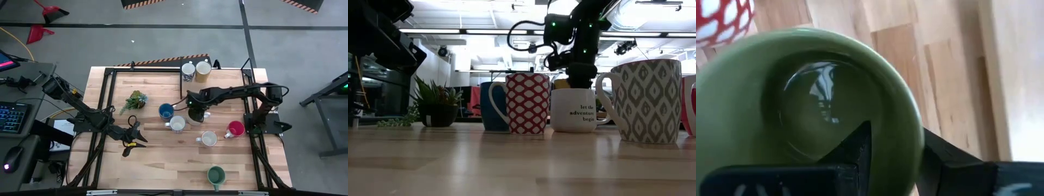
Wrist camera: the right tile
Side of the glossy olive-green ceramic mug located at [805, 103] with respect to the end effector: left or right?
left

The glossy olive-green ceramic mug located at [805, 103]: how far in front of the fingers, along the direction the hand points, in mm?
32mm

